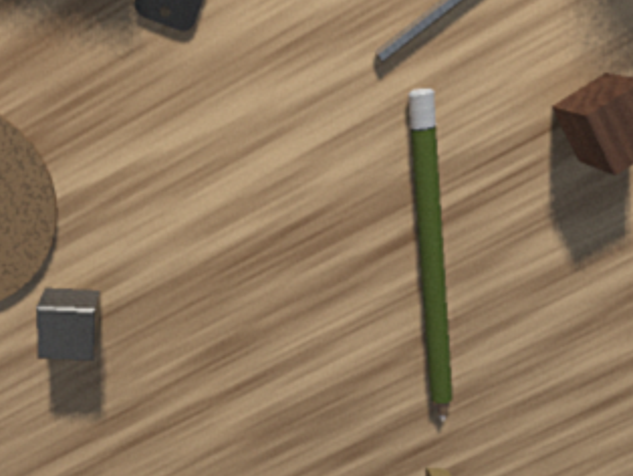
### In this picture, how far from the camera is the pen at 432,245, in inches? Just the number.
12.7

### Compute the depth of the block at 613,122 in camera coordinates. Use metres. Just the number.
0.301

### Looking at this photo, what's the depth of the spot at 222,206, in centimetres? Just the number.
31.3

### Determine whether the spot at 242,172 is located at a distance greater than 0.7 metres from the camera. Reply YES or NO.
NO

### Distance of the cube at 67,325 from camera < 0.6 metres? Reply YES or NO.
YES

